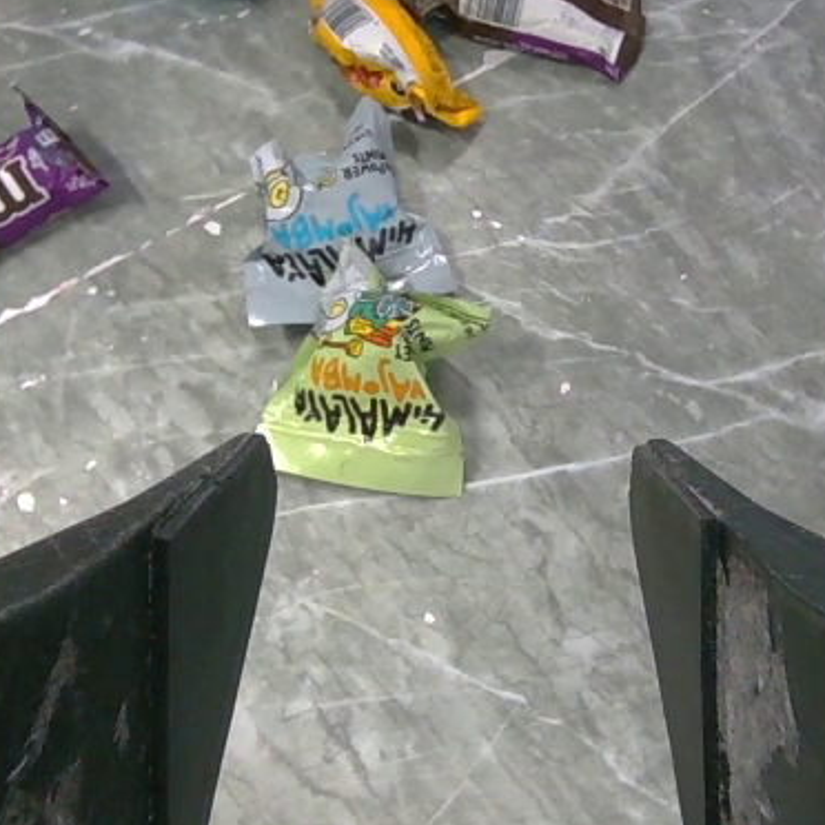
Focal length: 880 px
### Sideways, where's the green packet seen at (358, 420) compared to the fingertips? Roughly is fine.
Estimate: 48 millimeters to the left.

